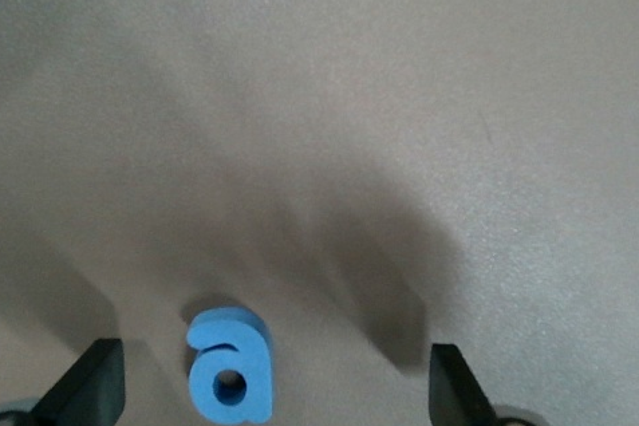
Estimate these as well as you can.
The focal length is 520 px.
Measured along its longest side, the blue letter at <231, 381> is about 0.034 meters.
The blue letter at <231, 381> has a width of 0.022 meters.
From the lens, the blue letter at <231, 381> is about 0.154 meters away.
